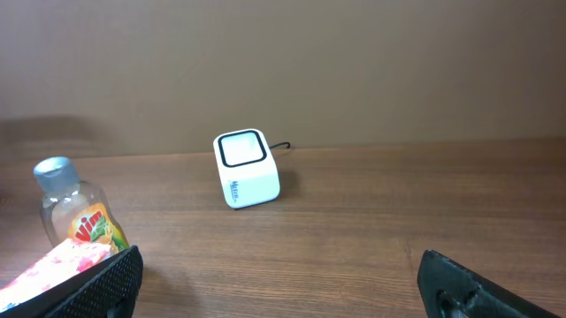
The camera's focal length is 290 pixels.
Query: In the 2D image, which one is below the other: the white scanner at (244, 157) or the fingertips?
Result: The fingertips.
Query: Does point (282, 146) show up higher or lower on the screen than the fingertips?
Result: Higher.
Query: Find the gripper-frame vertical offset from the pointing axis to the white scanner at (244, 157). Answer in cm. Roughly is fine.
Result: 12 cm down.
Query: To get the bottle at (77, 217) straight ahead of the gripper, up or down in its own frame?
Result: Down.
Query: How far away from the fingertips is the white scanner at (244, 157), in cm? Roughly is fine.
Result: Approximately 37 cm.
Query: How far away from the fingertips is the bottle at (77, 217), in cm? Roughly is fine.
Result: Approximately 28 cm.
